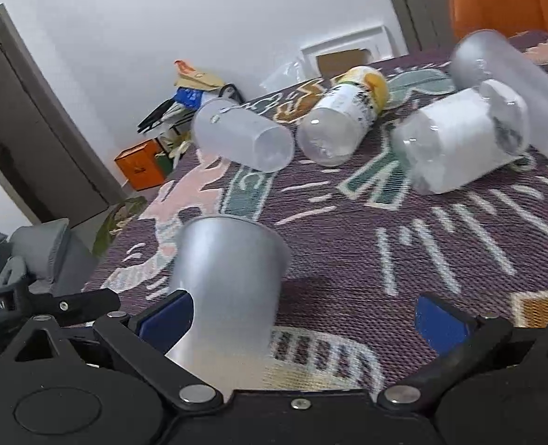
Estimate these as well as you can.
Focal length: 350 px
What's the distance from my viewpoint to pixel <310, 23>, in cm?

approx. 154.4 cm

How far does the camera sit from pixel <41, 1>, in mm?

approx. 1678 mm

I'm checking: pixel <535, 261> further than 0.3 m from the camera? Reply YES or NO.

NO

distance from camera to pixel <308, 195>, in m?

approx. 0.337 m

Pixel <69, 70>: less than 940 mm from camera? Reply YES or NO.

NO

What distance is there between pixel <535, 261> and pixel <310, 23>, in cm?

approx. 171.2 cm

